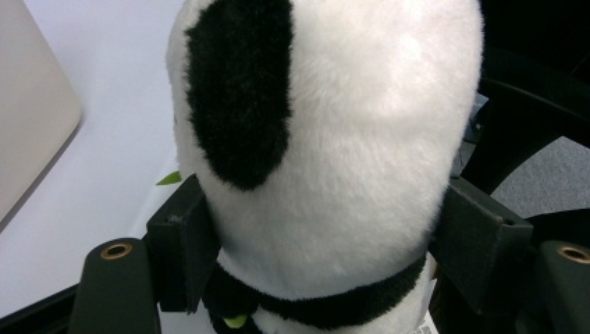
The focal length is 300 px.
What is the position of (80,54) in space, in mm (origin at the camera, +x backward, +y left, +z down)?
(-322, 231, -121)

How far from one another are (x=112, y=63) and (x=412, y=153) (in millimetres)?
356

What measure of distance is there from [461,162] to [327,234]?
4.429 feet

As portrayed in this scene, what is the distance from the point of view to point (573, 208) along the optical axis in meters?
1.198

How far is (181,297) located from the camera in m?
0.076

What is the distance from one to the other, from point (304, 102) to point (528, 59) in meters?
0.450

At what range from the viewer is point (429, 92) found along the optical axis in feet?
0.203

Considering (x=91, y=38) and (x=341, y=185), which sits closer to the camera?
(x=341, y=185)

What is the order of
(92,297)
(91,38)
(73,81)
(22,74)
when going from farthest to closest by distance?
(91,38)
(73,81)
(22,74)
(92,297)

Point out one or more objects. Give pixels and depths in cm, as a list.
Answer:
- panda [348,139]: 6.2 cm

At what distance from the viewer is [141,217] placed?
239 millimetres

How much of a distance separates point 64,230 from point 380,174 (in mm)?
255

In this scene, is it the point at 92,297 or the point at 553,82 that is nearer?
the point at 92,297

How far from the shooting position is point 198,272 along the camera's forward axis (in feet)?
0.265

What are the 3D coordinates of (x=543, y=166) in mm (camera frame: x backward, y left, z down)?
(-1285, -1065, -4)

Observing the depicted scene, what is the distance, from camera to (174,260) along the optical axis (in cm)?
7.4

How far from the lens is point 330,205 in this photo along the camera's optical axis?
0.215ft

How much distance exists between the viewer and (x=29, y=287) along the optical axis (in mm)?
203
